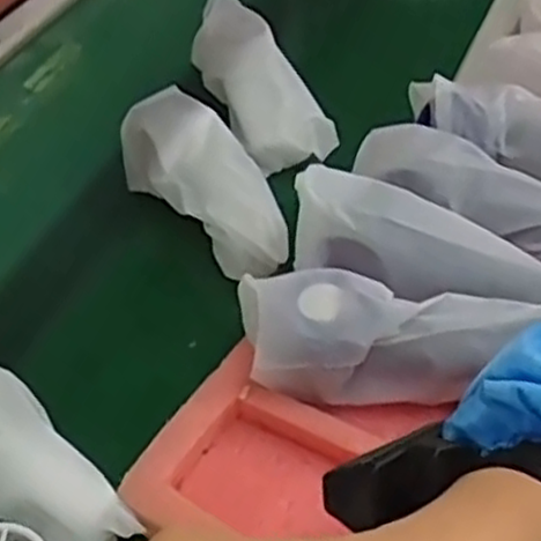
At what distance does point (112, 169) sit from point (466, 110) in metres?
0.269

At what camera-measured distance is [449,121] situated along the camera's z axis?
59.8cm

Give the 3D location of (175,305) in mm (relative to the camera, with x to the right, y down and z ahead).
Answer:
(-68, 25, 615)

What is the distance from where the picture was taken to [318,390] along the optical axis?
0.478 m

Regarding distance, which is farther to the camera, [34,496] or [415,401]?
[415,401]

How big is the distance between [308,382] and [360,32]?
708 mm

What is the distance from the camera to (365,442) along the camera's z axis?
0.460 metres

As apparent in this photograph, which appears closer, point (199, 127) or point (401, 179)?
point (401, 179)

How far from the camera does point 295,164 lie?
67.2cm

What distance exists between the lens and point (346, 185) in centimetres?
53.4

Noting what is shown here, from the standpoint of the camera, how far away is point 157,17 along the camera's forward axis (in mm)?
1107

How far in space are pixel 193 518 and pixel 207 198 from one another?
0.790 ft

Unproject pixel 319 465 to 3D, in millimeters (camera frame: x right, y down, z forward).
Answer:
(26, 105, 461)

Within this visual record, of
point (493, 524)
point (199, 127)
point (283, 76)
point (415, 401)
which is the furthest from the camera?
point (283, 76)

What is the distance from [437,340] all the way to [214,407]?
0.125 metres

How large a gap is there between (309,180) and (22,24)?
47.2cm

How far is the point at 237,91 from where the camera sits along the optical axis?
701mm

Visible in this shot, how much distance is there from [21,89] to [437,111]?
1.541 ft

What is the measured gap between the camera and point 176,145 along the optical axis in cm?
63.0

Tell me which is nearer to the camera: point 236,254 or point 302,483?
point 302,483

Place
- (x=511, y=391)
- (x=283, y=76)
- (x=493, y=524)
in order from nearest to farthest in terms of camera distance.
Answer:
(x=493, y=524)
(x=511, y=391)
(x=283, y=76)

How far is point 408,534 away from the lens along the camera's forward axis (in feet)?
0.927

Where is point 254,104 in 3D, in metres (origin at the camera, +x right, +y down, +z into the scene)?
(-0.012, -0.128, 0.680)
